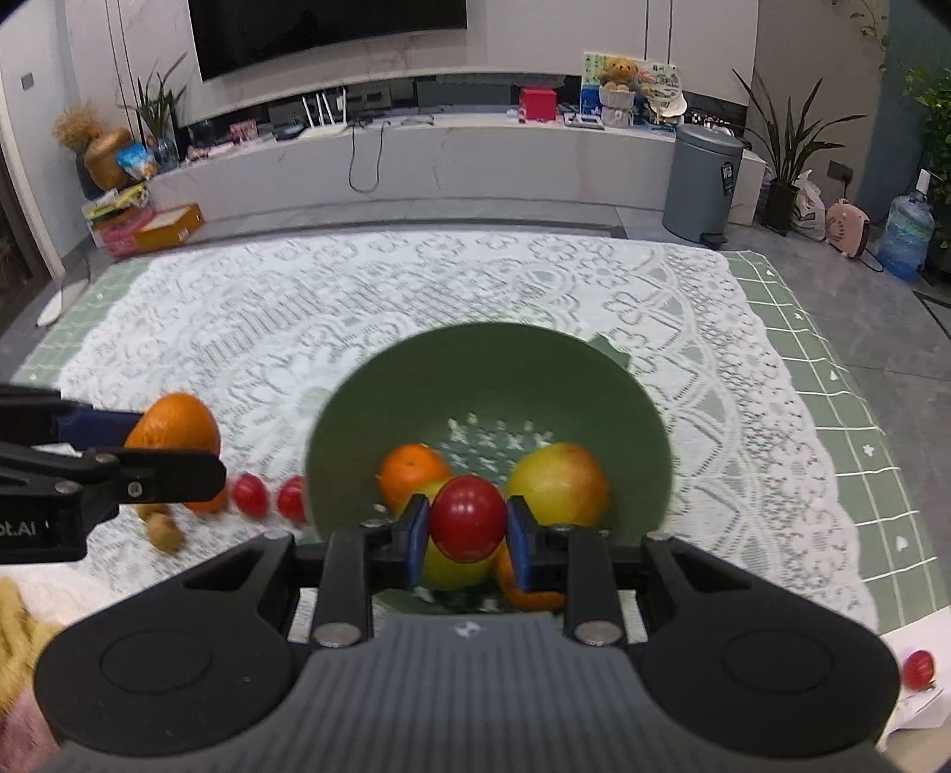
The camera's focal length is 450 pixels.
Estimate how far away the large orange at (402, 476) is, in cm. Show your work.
Physical size ≈ 4.4 cm
Edge pixels: (381, 492), (437, 452)
Size in the image = √((437 − 381)² + (492 − 452)²) = 69 px
Depth = focal length × physical size / size in the image = 450 × 4.4 / 69 = 28.7 cm
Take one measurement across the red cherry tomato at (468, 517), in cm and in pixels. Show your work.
Physical size ≈ 3.0 cm
Edge pixels: (468, 474), (468, 562)
Size in the image = 562 − 474 = 88 px
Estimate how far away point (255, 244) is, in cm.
60.2
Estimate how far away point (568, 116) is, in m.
1.487
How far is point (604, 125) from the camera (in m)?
1.444
